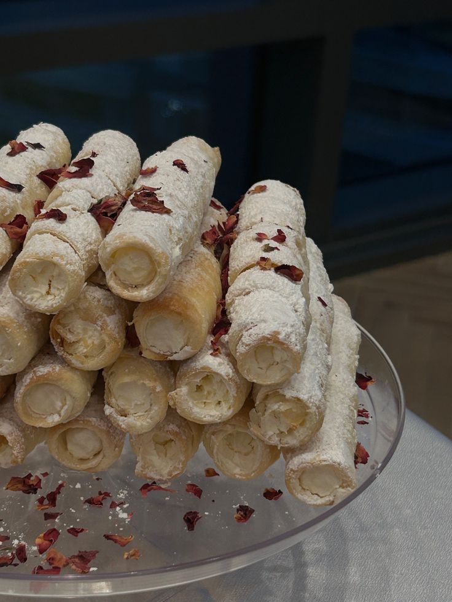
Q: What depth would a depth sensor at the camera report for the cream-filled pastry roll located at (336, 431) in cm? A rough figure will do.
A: ~52 centimetres
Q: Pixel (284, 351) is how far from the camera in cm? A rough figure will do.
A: ~48 centimetres
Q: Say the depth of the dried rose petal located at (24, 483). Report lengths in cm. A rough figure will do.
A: ~53 centimetres
